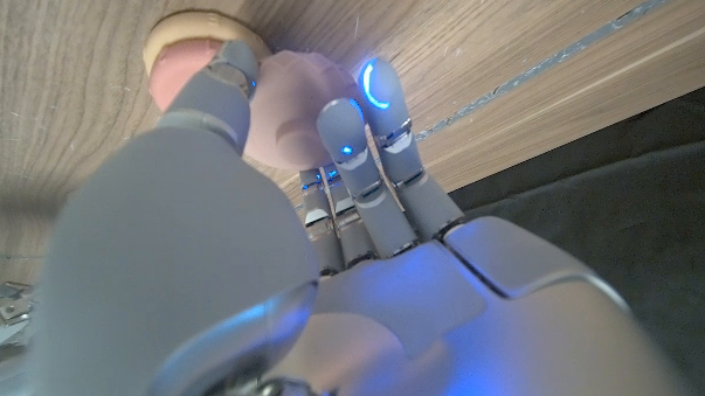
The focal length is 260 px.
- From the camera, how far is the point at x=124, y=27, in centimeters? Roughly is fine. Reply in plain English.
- The point at x=124, y=27 sits 17 cm from the camera.
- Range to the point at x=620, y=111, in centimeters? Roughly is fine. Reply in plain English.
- Seen from the camera, the point at x=620, y=111 lies at a depth of 39 cm.
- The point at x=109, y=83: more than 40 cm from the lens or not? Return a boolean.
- False
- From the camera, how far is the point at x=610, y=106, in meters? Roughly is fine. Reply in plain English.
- The z-distance from the camera to the point at x=610, y=106 is 0.37 m.
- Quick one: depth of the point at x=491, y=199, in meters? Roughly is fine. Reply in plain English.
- The z-distance from the camera to the point at x=491, y=199 is 0.52 m.
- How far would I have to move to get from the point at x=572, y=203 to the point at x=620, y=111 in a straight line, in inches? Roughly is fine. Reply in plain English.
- Taking depth into account, the point at x=572, y=203 and the point at x=620, y=111 are 6 in apart.
